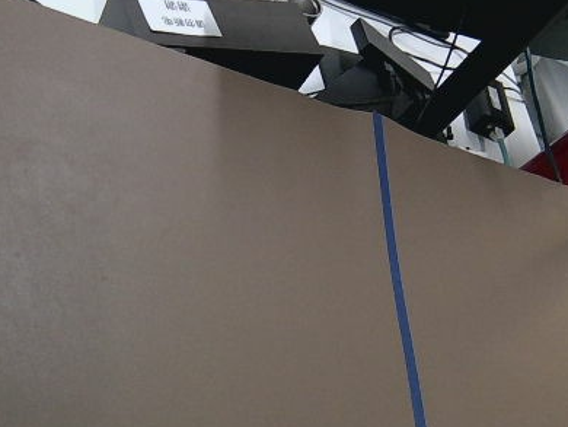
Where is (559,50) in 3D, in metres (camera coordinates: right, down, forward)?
(0.353, -0.209, 0.868)

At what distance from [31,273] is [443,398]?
31.8cm

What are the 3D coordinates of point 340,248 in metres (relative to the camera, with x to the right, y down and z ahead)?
(0.046, 0.029, 0.551)

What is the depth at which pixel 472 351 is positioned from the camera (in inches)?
22.10

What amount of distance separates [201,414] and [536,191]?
483 mm

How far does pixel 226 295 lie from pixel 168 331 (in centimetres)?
5.4

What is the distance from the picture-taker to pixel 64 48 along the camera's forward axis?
521mm

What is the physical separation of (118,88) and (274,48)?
230mm

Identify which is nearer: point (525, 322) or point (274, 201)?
point (274, 201)

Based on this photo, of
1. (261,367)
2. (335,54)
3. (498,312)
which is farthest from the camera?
(335,54)

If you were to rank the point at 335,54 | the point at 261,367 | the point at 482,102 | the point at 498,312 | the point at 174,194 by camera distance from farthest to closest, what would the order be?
the point at 482,102
the point at 335,54
the point at 498,312
the point at 174,194
the point at 261,367

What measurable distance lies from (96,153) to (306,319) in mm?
195

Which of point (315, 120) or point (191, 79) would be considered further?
point (315, 120)

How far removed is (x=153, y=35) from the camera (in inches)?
24.78

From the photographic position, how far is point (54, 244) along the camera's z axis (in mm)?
430

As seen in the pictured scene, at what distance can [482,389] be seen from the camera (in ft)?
1.784

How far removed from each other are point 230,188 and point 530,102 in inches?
27.66

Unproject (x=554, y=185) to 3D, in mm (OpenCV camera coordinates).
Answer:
(305, -31, 763)

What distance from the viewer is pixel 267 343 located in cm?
46.8

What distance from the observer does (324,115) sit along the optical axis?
2.068 ft

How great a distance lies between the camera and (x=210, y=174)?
1.722 feet

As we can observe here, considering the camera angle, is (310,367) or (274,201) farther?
(274,201)

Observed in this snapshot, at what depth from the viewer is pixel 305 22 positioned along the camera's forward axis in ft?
2.505
